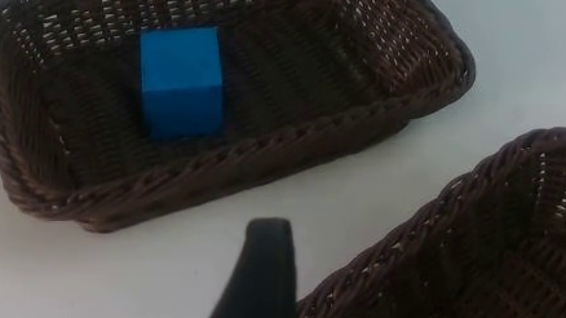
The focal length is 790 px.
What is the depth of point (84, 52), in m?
0.565
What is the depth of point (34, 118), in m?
0.502
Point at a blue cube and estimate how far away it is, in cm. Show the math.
Pixel: (178, 58)
Edges: (178, 29), (185, 136)
Span in pixels = sqrt((185 - 178)^2 + (136 - 29)^2) = 107 px
Actual span: about 7.0 cm
Distance from the camera = focal length * actual span / span in pixels = 790 * 7.0 / 107 = 51.7 cm
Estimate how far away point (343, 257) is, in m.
0.476
